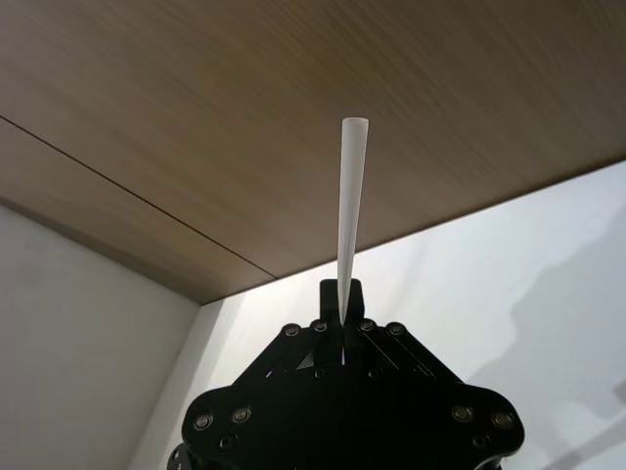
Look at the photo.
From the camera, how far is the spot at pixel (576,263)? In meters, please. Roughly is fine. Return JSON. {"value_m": 0.28}
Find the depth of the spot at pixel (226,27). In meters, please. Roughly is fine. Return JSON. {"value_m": 0.28}
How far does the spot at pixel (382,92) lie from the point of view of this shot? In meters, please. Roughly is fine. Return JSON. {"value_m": 0.30}
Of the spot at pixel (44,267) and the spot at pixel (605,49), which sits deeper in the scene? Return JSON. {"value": "spot at pixel (44,267)"}
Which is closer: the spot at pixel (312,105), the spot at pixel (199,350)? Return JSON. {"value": "spot at pixel (312,105)"}
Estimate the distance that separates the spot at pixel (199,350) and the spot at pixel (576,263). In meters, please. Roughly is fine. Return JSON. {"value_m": 0.69}
